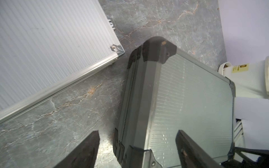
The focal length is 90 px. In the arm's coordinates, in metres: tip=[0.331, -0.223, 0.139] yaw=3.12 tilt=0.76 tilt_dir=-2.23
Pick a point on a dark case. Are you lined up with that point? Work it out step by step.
Dark case: pixel (189, 94)
Going straight down, the gripper lands at: (107, 114)
Error right in the image ≈ 0.125 m
Error up in the image ≈ 0.039 m
Image right, in the arm's axes = (cos(yaw), sin(yaw)) = (cos(3.12), sin(3.12)) = (-1.000, 0.022)
Image up, in the arm's axes = (-sin(yaw), cos(yaw)) = (-0.022, -1.000)
Move = error right × image right + error up × image up = 0.125 × (-1.000, 0.022) + 0.039 × (-0.022, -1.000) = (-0.126, -0.036) m
Target = tip + move = (0.331, -0.223) + (-0.126, -0.036) = (0.205, -0.259) m
Length of the move = √((-0.126)² + (-0.036)²) = 0.131 m
Lined up (within 0.02 m)? 0.131 ≥ 0.02, so no
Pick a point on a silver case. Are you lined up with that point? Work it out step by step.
Silver case: pixel (43, 43)
Going straight down, the gripper lands at: (107, 114)
Error right in the image ≈ -0.093 m
Error up in the image ≈ 0.095 m
Image right, in the arm's axes = (cos(yaw), sin(yaw)) = (cos(3.12), sin(3.12)) = (-1.000, 0.022)
Image up, in the arm's axes = (-sin(yaw), cos(yaw)) = (-0.022, -1.000)
Move = error right × image right + error up × image up = -0.093 × (-1.000, 0.022) + 0.095 × (-0.022, -1.000) = (0.091, -0.097) m
Target = tip + move = (0.331, -0.223) + (0.091, -0.097) = (0.422, -0.320) m
Length of the move = √(0.091² + (-0.097)²) = 0.133 m
Lined up (within 0.02 m)? 0.133 ≥ 0.02, so no
